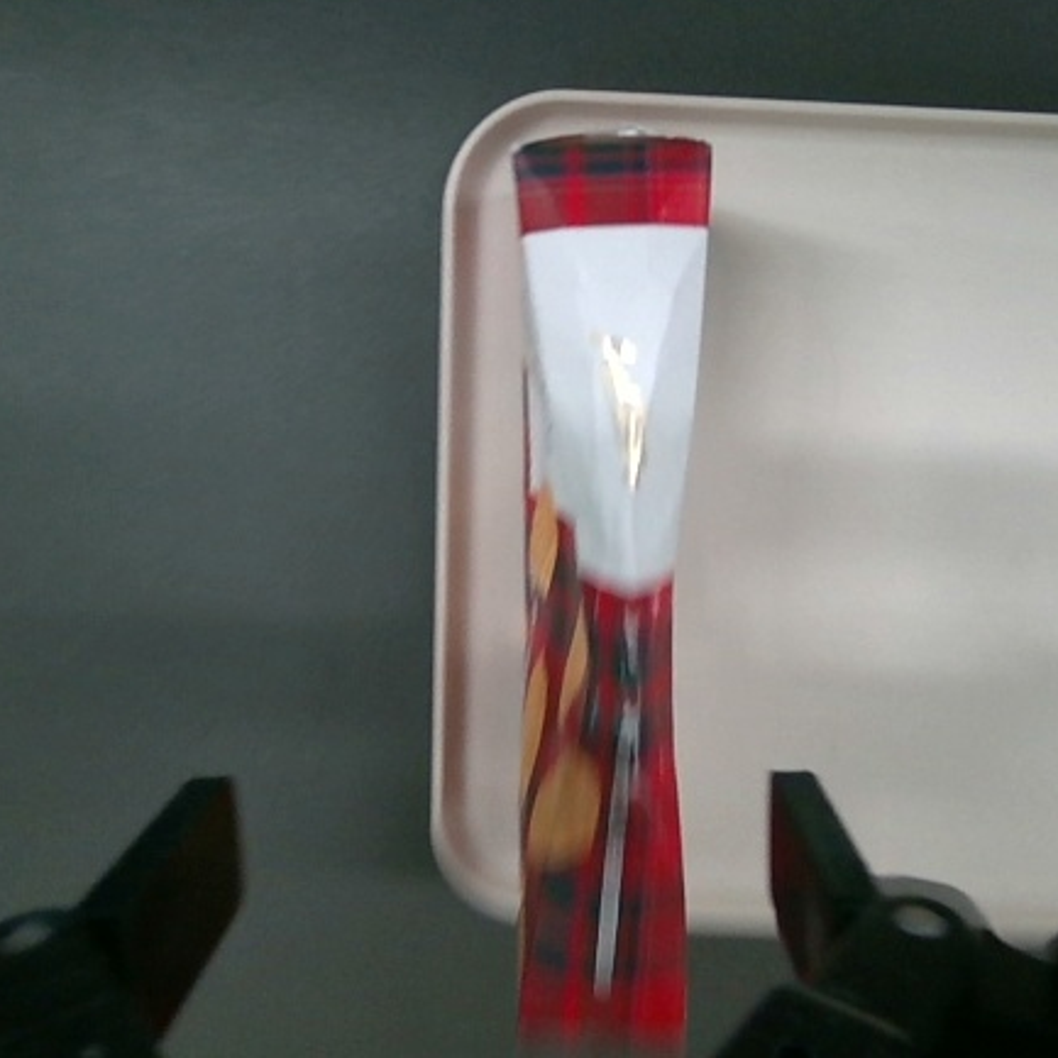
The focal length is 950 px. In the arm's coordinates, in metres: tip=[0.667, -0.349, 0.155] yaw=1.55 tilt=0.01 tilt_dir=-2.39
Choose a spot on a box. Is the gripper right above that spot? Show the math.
Box: at (609, 619)
Where the gripper would land: (515, 669)
Offset right in the picture ~ 0.022 m
Offset up in the picture ~ 0.018 m
Picture right, in the arm's axes = (cos(yaw), sin(yaw)) = (cos(1.55), sin(1.55)) = (0.021, 1.000)
Picture up, in the arm's axes = (-sin(yaw), cos(yaw)) = (-1.000, 0.021)
Move = offset right * picture right + offset up * picture up = 0.022 * (0.021, 1.000) + 0.018 * (-1.000, 0.021) = (-0.018, 0.022) m
Target = tip + move = (0.667, -0.349) + (-0.018, 0.022) = (0.649, -0.327) m
Distance to move = sqrt((-0.018)**2 + 0.022**2) = 0.028 m
Lined up (within 0.02 m)? 0.028 >= 0.02, so no
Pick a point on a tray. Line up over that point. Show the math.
Tray: at (1000, 497)
Where the gripper would land: (515, 669)
Offset right in the picture ~ 0.150 m
Offset up in the picture ~ 0.025 m
Picture right, in the arm's axes = (cos(yaw), sin(yaw)) = (cos(1.55), sin(1.55)) = (0.021, 1.000)
Picture up, in the arm's axes = (-sin(yaw), cos(yaw)) = (-1.000, 0.021)
Move = offset right * picture right + offset up * picture up = 0.150 * (0.021, 1.000) + 0.025 * (-1.000, 0.021) = (-0.022, 0.151) m
Target = tip + move = (0.667, -0.349) + (-0.022, 0.151) = (0.645, -0.198) m
Distance to move = sqrt((-0.022)**2 + 0.151**2) = 0.153 m
Lined up before the move (within 0.02 m)? 0.153 >= 0.02, so no
